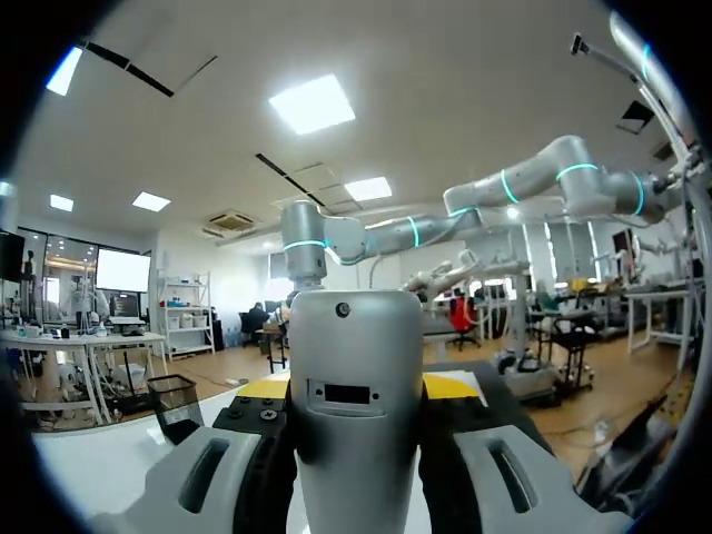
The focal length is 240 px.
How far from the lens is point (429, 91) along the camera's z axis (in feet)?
4.970

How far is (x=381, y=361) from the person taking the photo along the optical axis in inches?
2.98

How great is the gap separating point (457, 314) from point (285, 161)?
3469mm

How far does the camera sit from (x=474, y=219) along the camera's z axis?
2.054 ft

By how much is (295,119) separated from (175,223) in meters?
3.502

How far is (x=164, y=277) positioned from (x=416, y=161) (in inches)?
184.83

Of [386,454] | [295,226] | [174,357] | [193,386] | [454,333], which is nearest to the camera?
[386,454]

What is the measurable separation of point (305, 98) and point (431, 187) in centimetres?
243.3

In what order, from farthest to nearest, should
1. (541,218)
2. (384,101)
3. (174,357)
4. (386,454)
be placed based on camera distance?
1. (541,218)
2. (174,357)
3. (384,101)
4. (386,454)

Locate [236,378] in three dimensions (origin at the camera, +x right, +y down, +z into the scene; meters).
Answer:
(-1.710, 1.425, 2.681)

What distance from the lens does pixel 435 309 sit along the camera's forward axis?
4.745 metres

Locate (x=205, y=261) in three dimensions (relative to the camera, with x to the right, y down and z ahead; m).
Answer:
(-3.549, -0.296, 4.522)

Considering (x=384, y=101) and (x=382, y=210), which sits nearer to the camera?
(x=384, y=101)

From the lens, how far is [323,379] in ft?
0.254

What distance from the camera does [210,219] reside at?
3654mm

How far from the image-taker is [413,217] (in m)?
0.650

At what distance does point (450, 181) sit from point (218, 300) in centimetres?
526.4

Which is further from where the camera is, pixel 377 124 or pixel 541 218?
pixel 541 218

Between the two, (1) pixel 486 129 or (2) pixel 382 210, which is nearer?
(1) pixel 486 129

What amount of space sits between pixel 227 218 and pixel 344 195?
2.228m

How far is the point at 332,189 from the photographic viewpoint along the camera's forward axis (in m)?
3.314

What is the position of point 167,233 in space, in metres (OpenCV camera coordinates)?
(-4.058, -0.879, 3.645)

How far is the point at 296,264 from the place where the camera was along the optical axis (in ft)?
1.668
